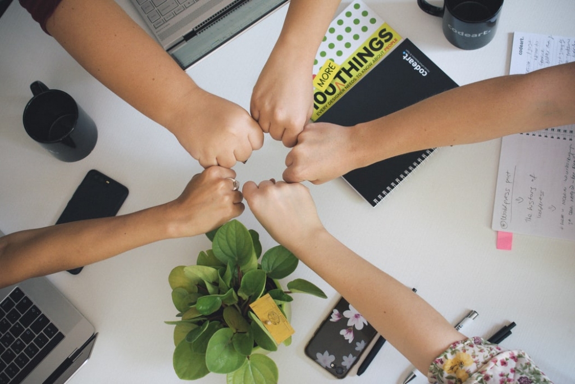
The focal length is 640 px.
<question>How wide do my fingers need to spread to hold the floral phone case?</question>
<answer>67mm.</answer>
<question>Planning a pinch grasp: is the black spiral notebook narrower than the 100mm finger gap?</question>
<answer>No.</answer>
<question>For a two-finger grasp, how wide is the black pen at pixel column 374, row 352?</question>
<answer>9mm.</answer>
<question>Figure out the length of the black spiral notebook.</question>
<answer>227mm.</answer>
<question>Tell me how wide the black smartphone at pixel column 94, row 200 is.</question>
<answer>65mm.</answer>
